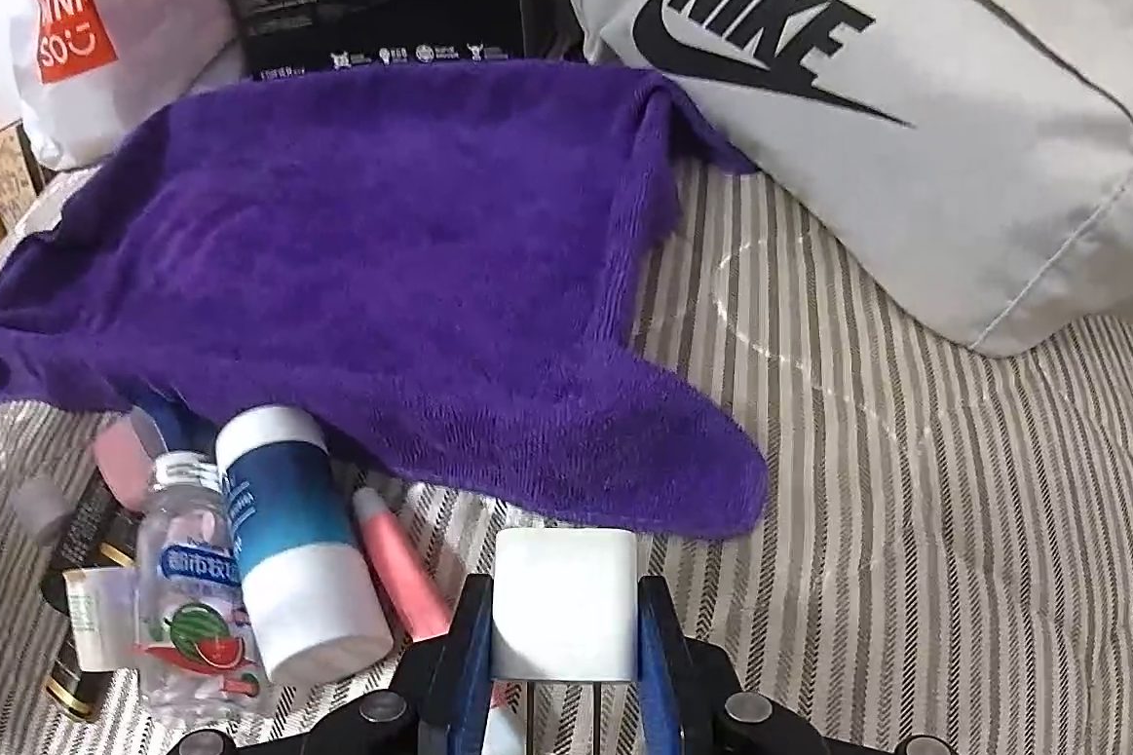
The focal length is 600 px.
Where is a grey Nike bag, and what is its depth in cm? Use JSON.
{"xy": [944, 91], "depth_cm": 13.8}
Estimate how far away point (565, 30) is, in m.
0.329
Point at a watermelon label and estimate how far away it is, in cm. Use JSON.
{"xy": [194, 607], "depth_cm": 13.4}
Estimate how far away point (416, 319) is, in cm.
21.1
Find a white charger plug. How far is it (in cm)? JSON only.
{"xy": [566, 587], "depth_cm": 10.0}
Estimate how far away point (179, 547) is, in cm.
14.0
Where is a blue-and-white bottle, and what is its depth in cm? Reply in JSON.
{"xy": [296, 539], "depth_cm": 13.9}
